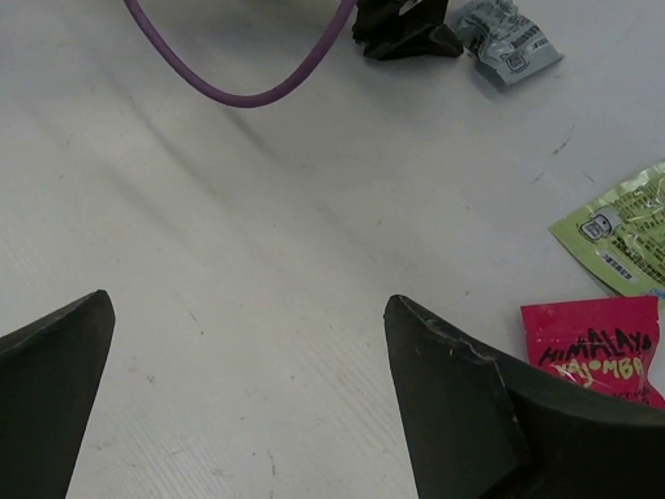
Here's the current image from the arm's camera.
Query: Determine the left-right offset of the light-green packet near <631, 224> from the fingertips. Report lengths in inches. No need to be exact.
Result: The lateral offset of the light-green packet near <631, 224> from the gripper fingertips is 11 inches to the right.
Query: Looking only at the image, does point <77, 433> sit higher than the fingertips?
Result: No.
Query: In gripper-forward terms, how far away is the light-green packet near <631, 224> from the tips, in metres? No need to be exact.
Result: The gripper's remaining advance to be level with the light-green packet near <631, 224> is 0.17 metres.
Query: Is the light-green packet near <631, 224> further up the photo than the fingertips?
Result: Yes.
